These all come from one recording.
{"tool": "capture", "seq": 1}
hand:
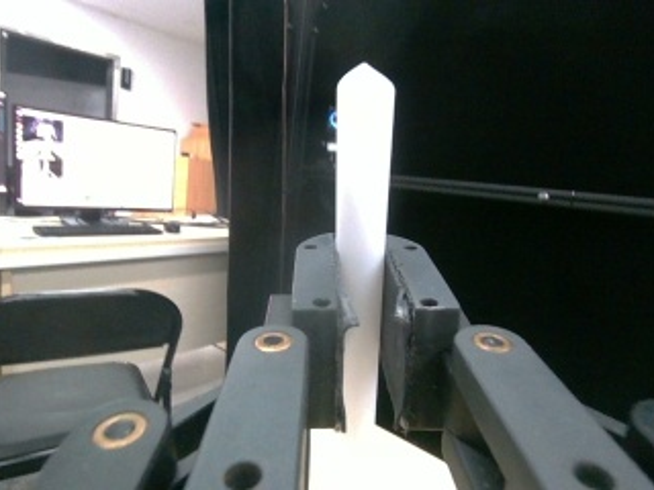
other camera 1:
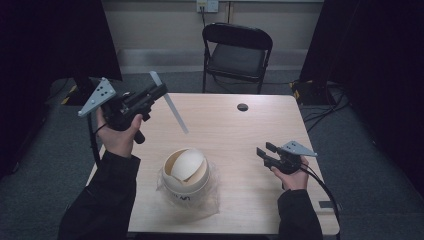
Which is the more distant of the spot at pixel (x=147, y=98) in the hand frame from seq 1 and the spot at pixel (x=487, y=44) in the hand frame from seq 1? the spot at pixel (x=147, y=98) in the hand frame from seq 1
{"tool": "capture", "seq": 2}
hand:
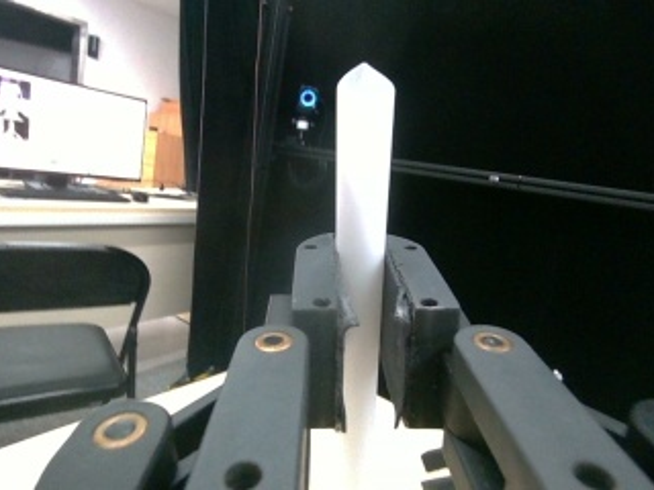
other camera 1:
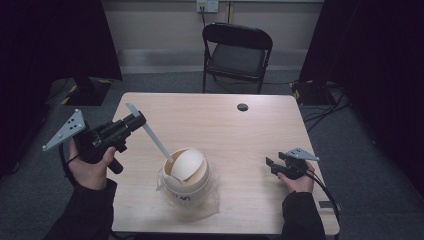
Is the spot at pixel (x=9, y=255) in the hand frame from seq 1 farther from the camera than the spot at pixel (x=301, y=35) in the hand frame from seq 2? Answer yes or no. no
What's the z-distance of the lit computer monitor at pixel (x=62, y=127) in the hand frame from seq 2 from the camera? 5.5 feet
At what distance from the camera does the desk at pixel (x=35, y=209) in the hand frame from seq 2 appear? 4.7 feet
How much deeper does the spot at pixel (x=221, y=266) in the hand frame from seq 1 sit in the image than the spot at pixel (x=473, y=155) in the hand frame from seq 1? 2.0 feet
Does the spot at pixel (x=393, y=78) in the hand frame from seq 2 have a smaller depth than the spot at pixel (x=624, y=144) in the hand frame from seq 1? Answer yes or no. no
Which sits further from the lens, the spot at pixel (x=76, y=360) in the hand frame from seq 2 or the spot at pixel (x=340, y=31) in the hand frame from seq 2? the spot at pixel (x=340, y=31) in the hand frame from seq 2
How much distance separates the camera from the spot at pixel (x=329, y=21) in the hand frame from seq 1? 5.5 feet
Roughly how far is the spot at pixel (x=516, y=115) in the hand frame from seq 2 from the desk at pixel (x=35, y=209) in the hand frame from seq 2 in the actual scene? 5.0 feet
